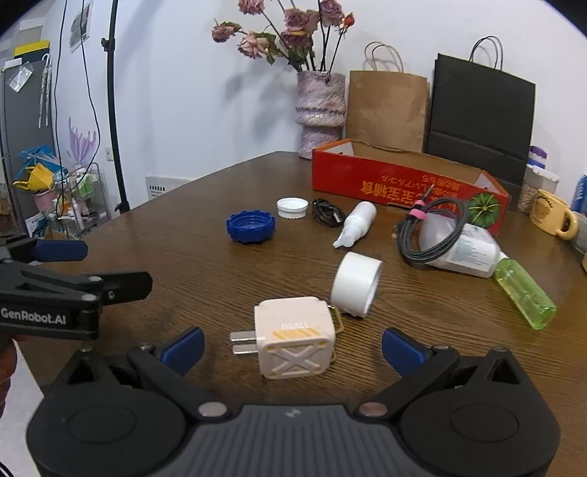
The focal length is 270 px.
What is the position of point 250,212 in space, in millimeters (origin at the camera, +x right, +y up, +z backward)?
(-54, 63, -325)

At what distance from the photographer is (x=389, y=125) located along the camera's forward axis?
587 millimetres

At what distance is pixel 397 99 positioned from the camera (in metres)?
0.549

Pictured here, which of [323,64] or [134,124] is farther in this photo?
[134,124]

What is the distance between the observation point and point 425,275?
0.845 ft

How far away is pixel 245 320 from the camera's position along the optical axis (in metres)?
0.204

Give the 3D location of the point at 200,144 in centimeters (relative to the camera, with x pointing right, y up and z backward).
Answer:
(-36.8, 47.4, -95.2)

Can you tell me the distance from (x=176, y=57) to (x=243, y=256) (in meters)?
1.057

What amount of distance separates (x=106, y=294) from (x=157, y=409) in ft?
0.346

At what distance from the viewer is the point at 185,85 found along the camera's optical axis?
0.838 meters

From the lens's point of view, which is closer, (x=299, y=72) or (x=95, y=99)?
(x=299, y=72)

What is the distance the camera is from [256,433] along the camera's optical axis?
0.157ft

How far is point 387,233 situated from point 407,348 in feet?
0.825

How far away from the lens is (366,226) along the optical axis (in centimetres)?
30.4

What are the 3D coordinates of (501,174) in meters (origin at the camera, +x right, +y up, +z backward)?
(0.483, 0.211, -0.473)

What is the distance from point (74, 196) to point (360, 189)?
5.531ft

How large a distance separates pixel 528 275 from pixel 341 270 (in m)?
0.212

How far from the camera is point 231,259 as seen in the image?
0.897 feet

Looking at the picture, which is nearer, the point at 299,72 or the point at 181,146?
the point at 299,72

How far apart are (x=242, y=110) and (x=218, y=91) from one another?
5.25 inches

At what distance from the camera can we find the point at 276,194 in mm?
443

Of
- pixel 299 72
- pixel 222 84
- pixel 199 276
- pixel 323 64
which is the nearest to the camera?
pixel 199 276

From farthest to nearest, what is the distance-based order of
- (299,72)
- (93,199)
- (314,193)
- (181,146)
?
(93,199) → (181,146) → (299,72) → (314,193)
